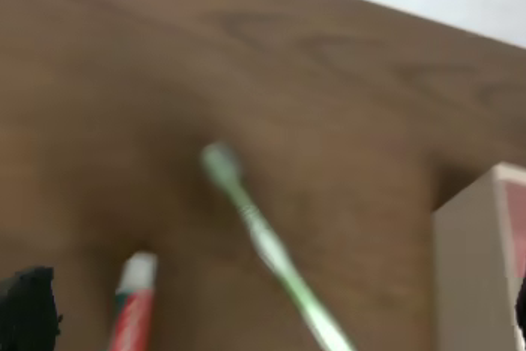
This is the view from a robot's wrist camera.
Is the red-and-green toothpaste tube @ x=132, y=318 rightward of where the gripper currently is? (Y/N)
N.
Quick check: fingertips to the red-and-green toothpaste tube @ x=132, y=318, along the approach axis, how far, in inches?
5.5 in.
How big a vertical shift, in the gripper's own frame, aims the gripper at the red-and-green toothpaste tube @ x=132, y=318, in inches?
Down: 6.6 in.
